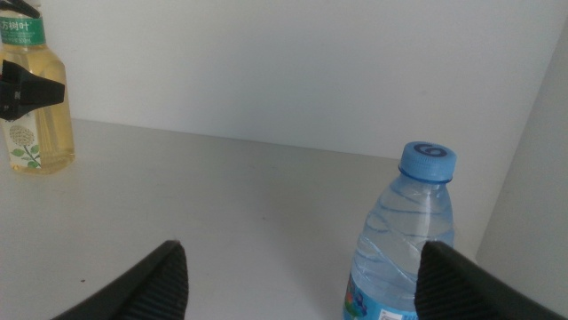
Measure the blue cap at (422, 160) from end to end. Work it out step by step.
Physical size ≈ 3.0 cm
Edges: (402, 155), (453, 168)
Apparent size = √((453 - 402)² + (168 - 155)²) = 53 px
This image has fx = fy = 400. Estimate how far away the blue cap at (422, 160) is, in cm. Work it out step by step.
Distance = focal length × physical size / apparent size = 400 × 3.0 / 53 = 22.6 cm
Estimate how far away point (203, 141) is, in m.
0.63
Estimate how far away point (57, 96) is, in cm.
45.9
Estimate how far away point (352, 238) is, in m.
0.44
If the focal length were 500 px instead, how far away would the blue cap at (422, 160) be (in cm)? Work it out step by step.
Distance = focal length × physical size / apparent size = 500 × 3.0 / 53 = 28.3 cm
